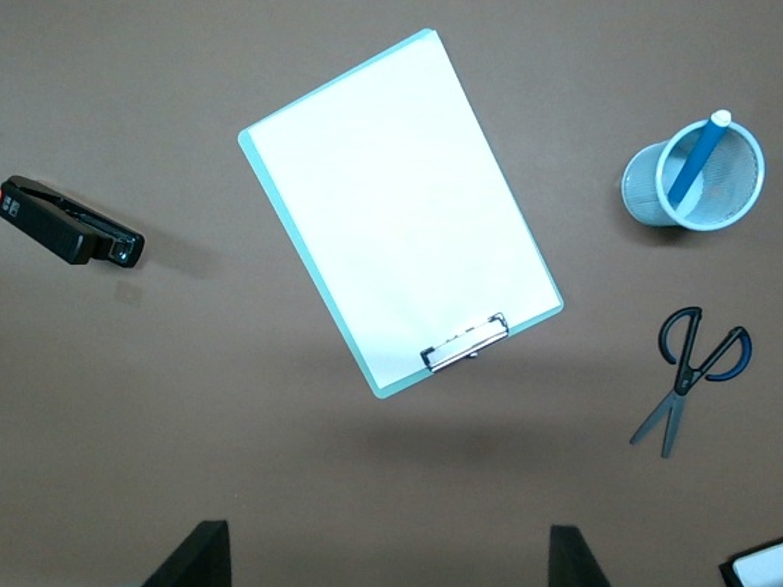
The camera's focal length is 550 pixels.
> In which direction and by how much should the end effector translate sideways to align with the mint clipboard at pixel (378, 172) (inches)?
1.5 inches to the left
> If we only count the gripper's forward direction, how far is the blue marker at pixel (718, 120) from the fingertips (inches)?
roughly 11.2 inches
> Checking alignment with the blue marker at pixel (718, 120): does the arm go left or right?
right
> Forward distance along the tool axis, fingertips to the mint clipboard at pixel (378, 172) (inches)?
roughly 16.1 inches
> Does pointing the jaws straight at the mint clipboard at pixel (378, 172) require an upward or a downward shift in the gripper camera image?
up
